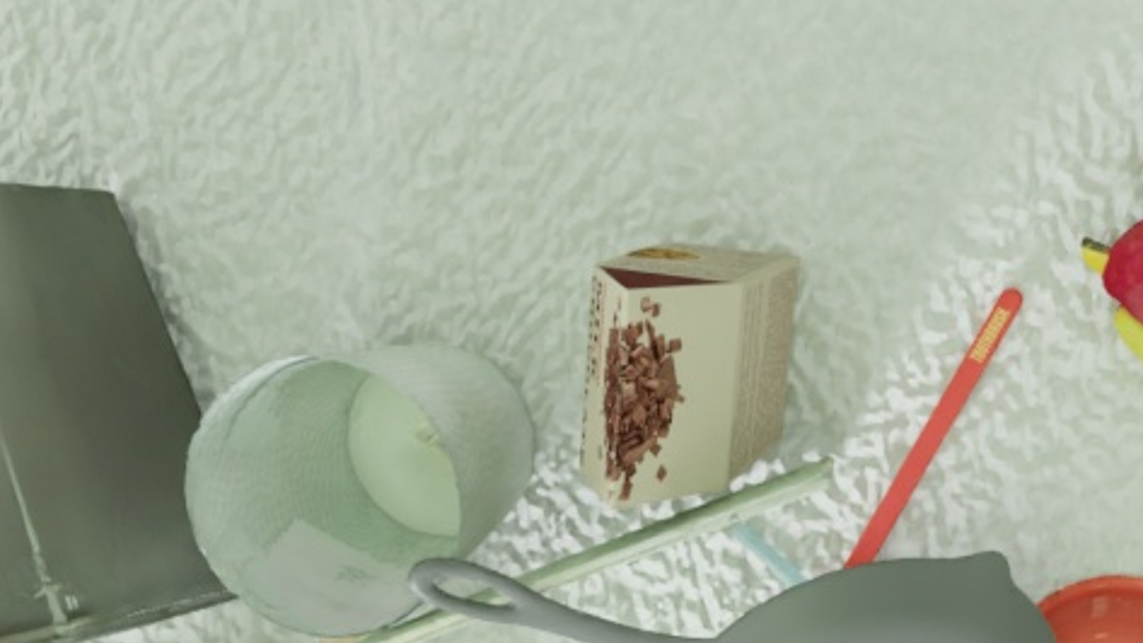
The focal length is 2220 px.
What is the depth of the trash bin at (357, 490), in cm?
109.5
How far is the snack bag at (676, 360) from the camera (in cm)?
103.5
